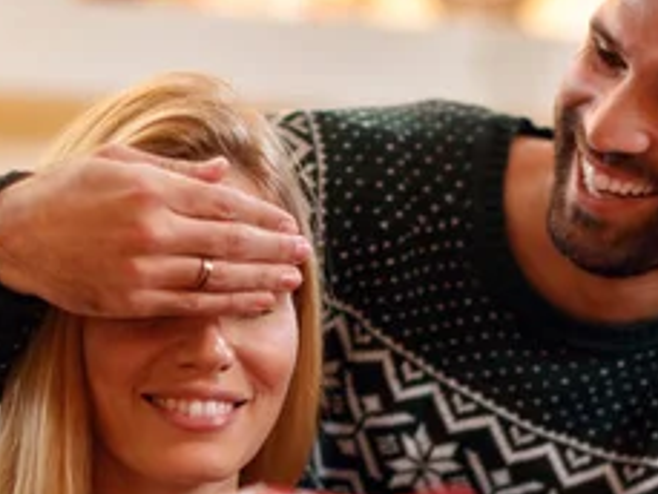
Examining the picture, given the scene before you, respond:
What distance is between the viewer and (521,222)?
1.98m

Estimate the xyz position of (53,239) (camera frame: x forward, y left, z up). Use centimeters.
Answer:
(147, 17, 0)

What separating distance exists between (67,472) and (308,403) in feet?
0.70

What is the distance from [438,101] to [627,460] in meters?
0.40

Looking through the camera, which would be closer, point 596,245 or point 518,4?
point 596,245

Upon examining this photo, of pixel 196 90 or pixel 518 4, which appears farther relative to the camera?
pixel 518 4

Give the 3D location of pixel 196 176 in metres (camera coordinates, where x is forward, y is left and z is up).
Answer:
(1.47, 0.08, 0.04)

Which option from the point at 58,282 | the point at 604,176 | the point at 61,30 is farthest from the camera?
the point at 61,30

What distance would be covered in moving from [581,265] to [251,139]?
1.18 feet

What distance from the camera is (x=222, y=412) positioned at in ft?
4.94

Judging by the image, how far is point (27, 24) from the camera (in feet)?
13.3

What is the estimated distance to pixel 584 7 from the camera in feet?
14.6

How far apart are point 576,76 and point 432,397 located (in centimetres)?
29

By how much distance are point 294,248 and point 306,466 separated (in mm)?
293

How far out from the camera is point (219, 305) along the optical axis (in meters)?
1.45

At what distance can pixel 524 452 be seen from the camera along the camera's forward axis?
1.91 m

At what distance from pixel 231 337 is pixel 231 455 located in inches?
3.2

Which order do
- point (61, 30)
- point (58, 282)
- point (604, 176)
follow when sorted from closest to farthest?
point (58, 282) → point (604, 176) → point (61, 30)

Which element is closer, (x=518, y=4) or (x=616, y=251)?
(x=616, y=251)

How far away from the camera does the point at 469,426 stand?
192 cm

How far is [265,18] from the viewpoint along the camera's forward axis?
405 centimetres

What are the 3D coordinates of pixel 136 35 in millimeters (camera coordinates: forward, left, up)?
(4036, 332, 365)

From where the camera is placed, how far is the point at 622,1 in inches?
73.0
